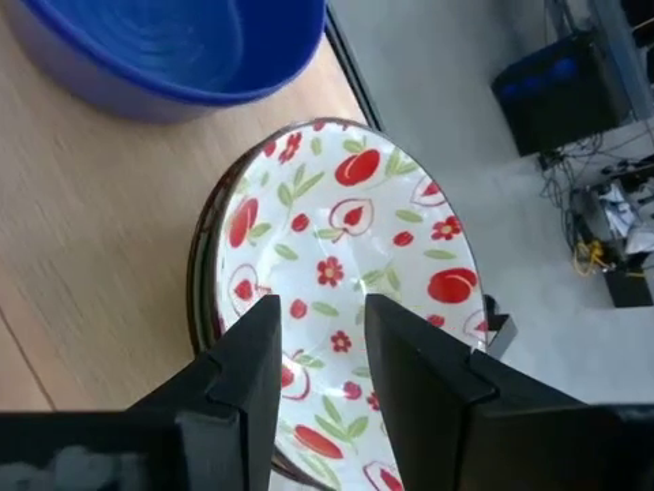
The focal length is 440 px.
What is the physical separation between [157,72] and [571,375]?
2810mm

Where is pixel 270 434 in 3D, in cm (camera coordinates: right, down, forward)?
(-1.1, 3.6, 8.4)

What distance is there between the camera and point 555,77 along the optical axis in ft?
7.608

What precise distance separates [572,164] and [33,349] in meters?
3.290

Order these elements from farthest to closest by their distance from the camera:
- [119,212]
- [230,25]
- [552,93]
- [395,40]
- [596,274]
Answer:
[596,274], [552,93], [395,40], [230,25], [119,212]

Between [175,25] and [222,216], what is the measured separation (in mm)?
119

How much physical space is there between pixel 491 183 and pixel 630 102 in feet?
2.664

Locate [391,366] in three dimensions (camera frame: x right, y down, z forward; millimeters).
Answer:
(12, 24, 88)

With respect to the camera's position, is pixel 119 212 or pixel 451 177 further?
pixel 451 177

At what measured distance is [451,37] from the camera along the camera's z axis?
7.730 feet

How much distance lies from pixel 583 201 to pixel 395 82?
1683 mm

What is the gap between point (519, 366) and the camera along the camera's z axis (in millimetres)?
2196

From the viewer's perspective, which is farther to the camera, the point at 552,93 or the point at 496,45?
the point at 496,45

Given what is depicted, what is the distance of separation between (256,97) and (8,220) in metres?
0.093

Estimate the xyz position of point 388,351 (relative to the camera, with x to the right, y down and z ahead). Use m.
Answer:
(0.012, 0.021, 0.089)

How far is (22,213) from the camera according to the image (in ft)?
0.465

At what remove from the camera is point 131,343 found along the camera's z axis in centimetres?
15.7

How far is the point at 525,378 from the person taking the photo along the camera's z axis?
0.068 meters

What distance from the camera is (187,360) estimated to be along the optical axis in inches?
6.65

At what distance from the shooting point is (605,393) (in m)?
2.702

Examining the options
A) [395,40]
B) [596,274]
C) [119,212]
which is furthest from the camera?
[596,274]

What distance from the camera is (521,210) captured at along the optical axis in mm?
2479

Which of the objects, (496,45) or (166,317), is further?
(496,45)
